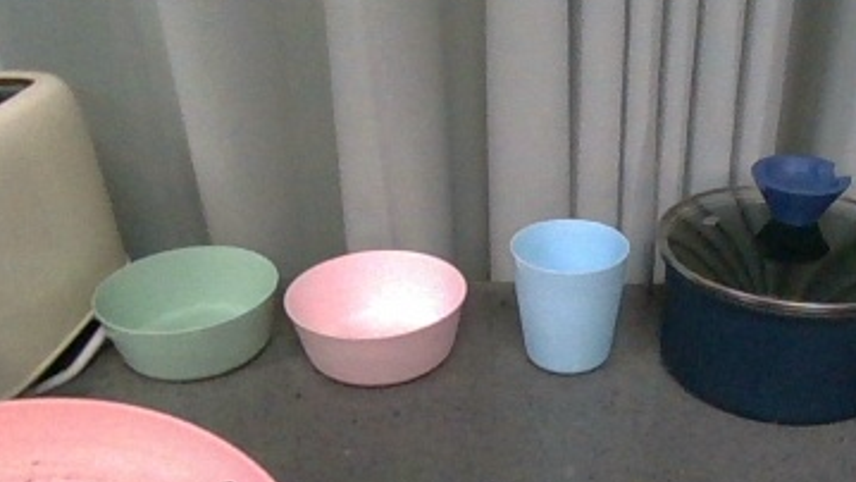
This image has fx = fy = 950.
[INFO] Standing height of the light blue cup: 7.8 cm.
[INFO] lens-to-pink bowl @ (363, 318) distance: 65.5 cm.
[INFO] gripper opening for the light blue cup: 6.6 cm.
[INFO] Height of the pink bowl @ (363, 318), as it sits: 4.0 cm.
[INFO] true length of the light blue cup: 10.4 cm.
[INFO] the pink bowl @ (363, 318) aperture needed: 10.5 cm.
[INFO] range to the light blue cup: 59.9 cm.
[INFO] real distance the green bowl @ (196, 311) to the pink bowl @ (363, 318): 11.7 cm.
